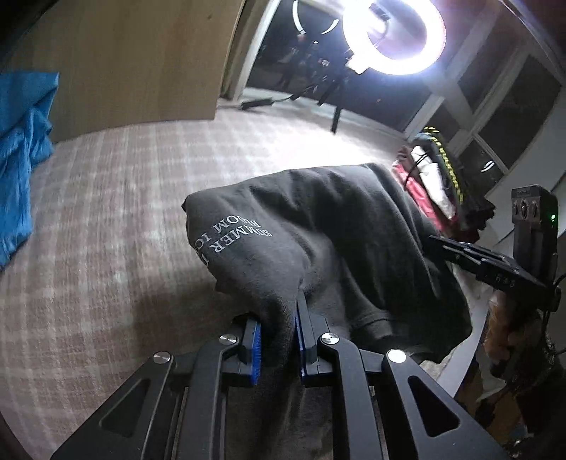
(1) Note to self: check how much farther pixel column 447, row 194 is from the camera than pixel column 255, row 372. I need it in cm. A rough figure will do. Digits only.
Solution: 30
(2) What is the depth value of pixel column 224, row 171? I need it in cm. A rough figure will do. Digits only.
Solution: 29
(3) What's the depth of pixel column 392, row 115 in this frame? I need it in cm. A rough figure will do. Digits only.
Solution: 73
(4) What's the z-distance of pixel column 260, row 96 from the camera? I need it in cm. A rough figure will do. Digits only.
Solution: 47
(5) Compute the depth of pixel column 307, row 156 in camera coordinates. I need it in cm. A rough figure will do. Digits only.
Solution: 39
(6) If I'm looking through this camera, how far away is pixel column 325, row 161? I need it in cm. A rough figure will do. Digits only.
Solution: 40
(7) Pixel column 447, row 194 is how far from pixel column 224, row 171? I need it in cm. A rough figure will do. Digits only.
Solution: 45
